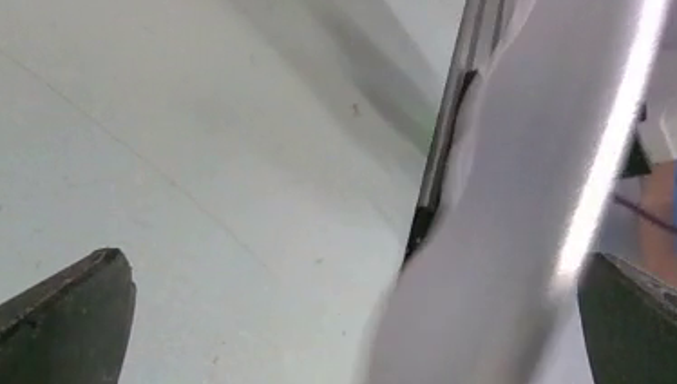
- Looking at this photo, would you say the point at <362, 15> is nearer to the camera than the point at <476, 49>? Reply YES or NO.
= YES
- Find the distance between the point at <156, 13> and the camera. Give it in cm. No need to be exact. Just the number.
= 42
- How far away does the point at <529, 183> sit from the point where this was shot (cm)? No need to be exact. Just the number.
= 10
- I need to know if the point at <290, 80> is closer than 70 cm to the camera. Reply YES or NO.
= YES
